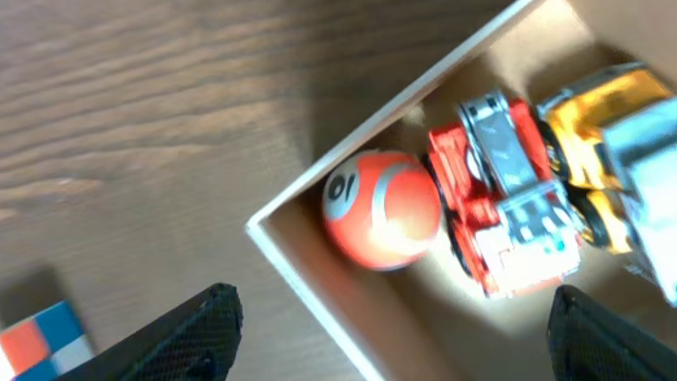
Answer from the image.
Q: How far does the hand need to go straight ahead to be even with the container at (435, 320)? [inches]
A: ~4.6 in
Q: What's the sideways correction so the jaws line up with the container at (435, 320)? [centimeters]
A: right by 2.9 cm
